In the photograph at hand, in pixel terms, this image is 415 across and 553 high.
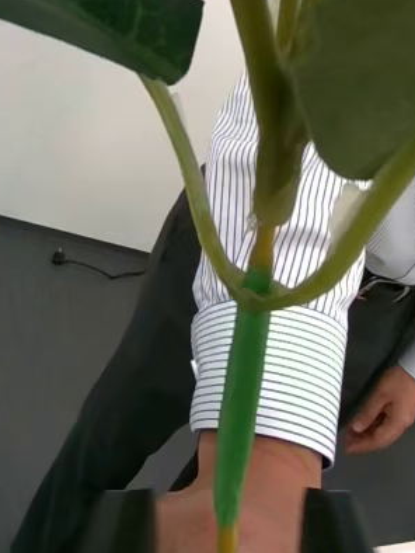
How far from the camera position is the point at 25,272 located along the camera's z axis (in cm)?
183.3

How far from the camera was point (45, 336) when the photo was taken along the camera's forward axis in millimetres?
1674

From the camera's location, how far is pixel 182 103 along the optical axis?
1818mm

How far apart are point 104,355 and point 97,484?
3.099ft

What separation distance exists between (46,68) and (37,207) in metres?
0.511

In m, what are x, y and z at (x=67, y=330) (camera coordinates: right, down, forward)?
(-0.430, 0.164, 1.742)

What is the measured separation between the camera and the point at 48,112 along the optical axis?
1.735m

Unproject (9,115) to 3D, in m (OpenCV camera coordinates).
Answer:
(-0.621, -0.505, 1.712)

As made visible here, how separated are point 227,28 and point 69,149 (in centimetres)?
65.5

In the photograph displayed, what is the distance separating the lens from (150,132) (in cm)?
186.5

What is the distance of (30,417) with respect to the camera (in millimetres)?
1440

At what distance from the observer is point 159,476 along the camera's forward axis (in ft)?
4.881

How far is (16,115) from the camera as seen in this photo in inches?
67.57

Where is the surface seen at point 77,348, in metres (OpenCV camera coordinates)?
(-0.390, 0.215, 1.703)

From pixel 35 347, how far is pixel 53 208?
1.880 feet

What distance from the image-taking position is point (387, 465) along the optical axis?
2.047m

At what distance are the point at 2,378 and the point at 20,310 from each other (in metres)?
0.267
